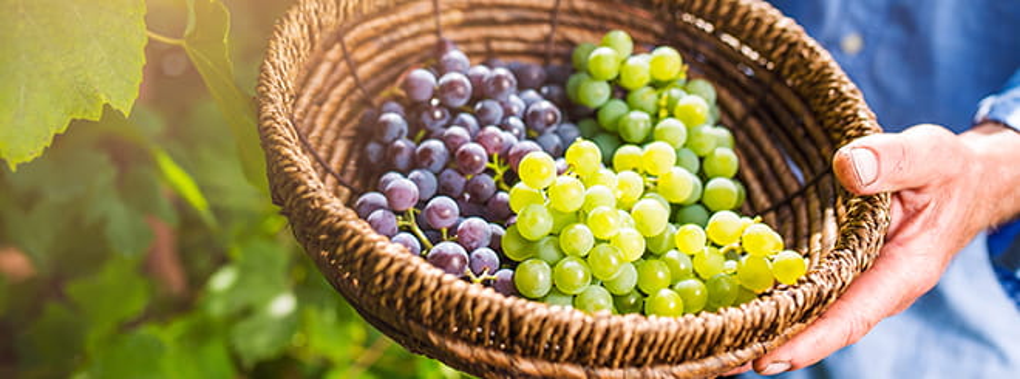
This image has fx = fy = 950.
**Question:** How far off is the grape cluster at (640, 198) from whoever took this picture? Use inches.
**Answer:** about 21 inches

**Question:** How far off is the purple grape bunch from whoever took this picture? Use inches.
**Answer:** about 20 inches

**Question:** How far off is the surface at (362, 107) from whoever took this picture? Use inches.
**Answer:** about 21 inches

